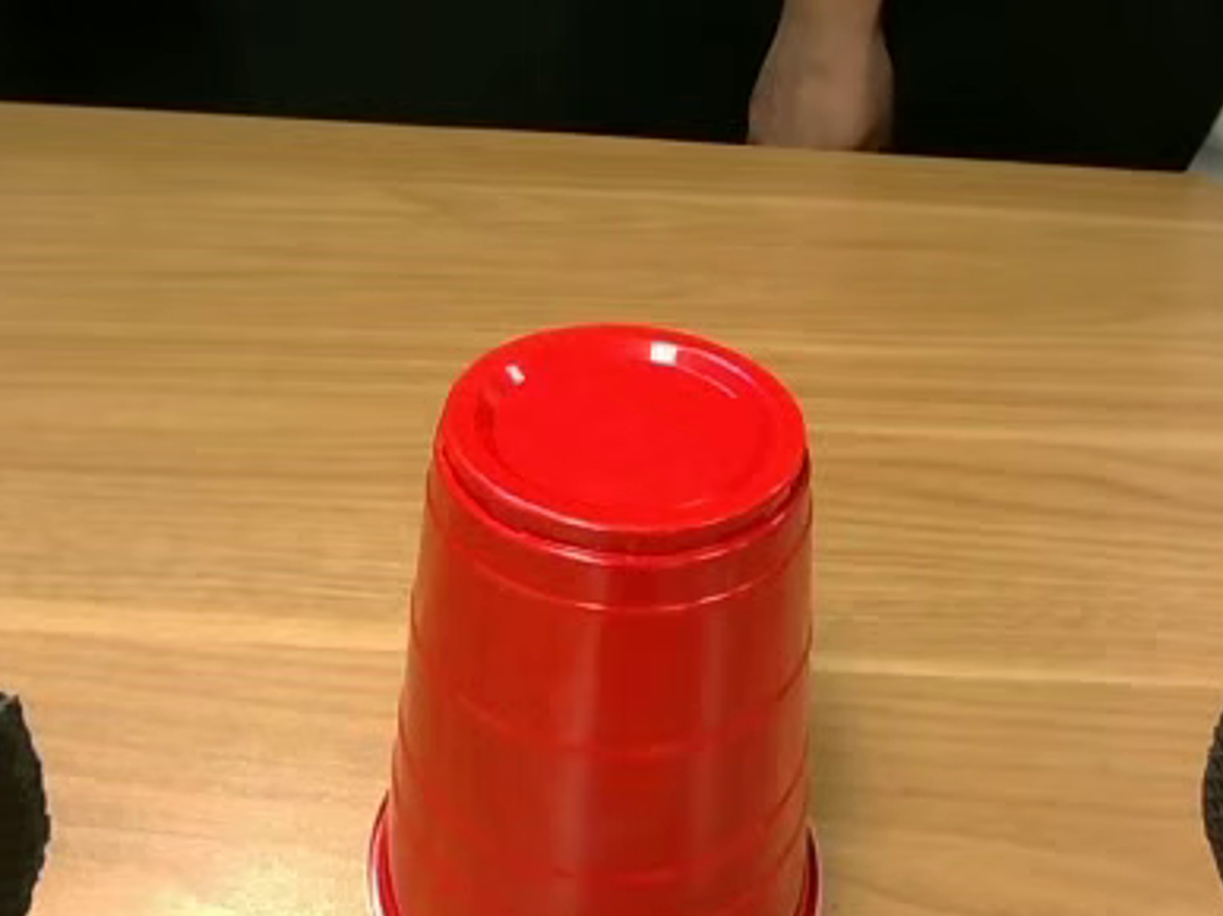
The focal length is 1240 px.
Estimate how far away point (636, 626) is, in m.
0.197
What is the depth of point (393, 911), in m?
0.247
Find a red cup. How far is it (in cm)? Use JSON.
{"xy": [589, 854], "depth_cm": 21.5}
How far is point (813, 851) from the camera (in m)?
0.267
